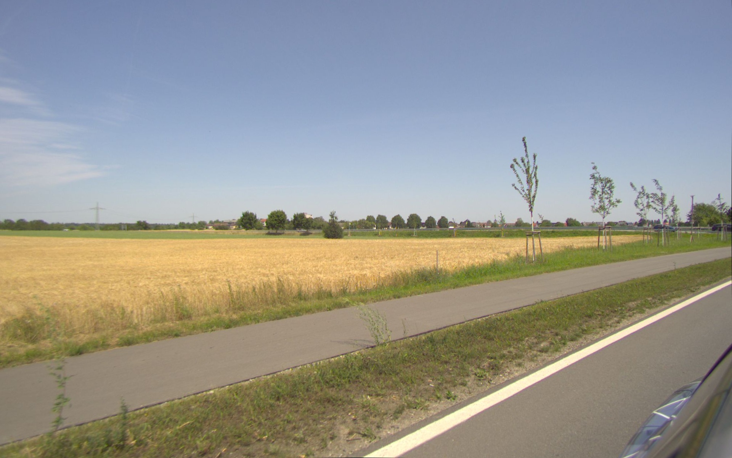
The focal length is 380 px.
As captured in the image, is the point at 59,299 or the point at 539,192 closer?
the point at 59,299

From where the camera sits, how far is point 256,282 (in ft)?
35.5

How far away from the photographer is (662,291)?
8.22 metres

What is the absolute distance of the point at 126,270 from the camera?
17.9 m

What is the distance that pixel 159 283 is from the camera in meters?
10.7

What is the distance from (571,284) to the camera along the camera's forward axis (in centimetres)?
1237

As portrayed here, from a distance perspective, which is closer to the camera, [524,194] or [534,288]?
[534,288]

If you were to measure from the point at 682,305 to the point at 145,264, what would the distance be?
2235cm

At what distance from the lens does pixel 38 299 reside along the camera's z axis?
8526 mm

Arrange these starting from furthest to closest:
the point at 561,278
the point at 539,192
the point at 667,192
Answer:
1. the point at 667,192
2. the point at 539,192
3. the point at 561,278

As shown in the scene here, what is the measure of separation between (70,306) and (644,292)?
12250 mm

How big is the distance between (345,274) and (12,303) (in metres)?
8.19

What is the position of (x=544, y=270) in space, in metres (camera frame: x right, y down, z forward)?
(7.73, 1.83, 15.91)

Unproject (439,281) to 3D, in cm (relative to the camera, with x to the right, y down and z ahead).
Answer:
(278, 195, 1346)

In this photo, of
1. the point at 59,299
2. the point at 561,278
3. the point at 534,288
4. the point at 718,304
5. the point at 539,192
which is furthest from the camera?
the point at 539,192

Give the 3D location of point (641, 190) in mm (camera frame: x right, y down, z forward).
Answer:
(29869, -3499, 40377)

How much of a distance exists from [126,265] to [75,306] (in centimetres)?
1387

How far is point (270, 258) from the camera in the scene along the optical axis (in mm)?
22649

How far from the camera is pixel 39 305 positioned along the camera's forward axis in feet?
26.2

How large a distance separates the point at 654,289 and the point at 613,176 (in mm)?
19979

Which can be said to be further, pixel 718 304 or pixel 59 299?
pixel 59 299

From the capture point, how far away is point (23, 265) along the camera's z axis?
21.3 metres

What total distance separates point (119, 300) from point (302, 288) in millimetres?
4552
